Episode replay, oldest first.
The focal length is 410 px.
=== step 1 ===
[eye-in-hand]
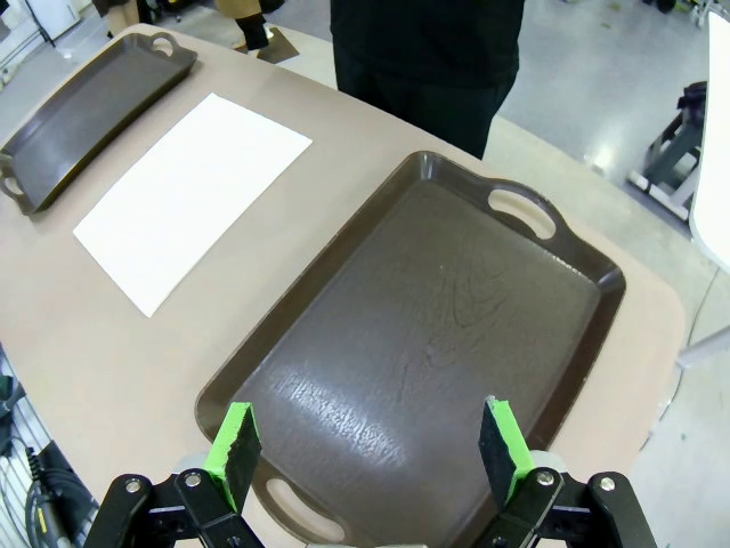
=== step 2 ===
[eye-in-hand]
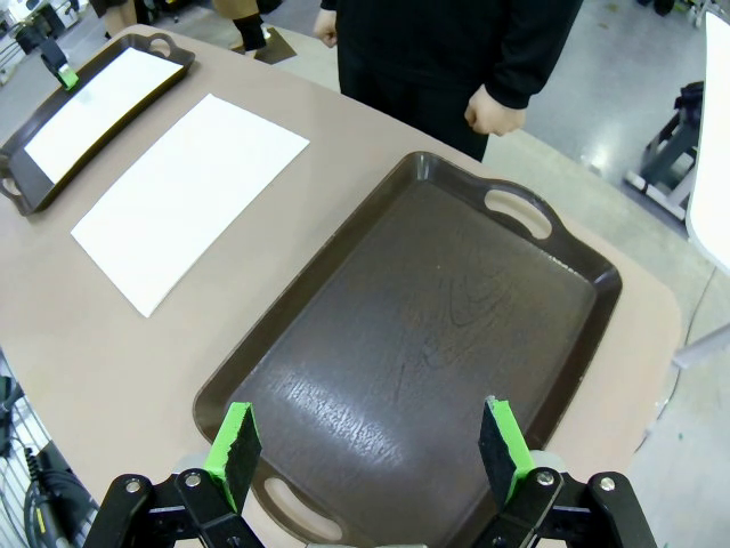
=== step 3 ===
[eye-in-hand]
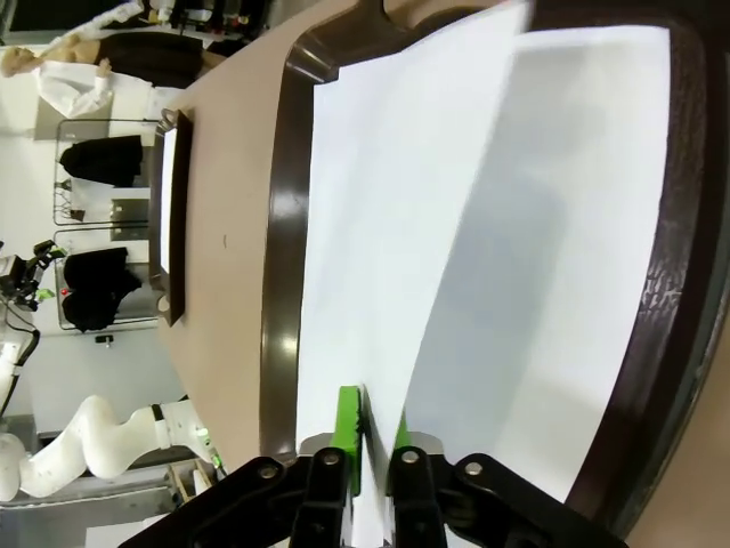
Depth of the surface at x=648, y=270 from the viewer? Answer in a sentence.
I'd estimate 118 mm.
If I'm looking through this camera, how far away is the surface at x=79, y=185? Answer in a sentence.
It's 3634 mm away.
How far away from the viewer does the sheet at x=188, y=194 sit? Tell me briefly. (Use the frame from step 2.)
480 mm from the camera.
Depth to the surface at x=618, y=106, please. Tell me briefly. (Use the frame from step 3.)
Depth: 118 mm.
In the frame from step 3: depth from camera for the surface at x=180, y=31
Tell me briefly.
Roughly 2429 mm.
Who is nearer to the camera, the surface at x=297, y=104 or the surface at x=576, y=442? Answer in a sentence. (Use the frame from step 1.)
The surface at x=576, y=442 is closest.
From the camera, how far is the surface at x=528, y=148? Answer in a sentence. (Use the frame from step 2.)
I'd estimate 1698 mm.
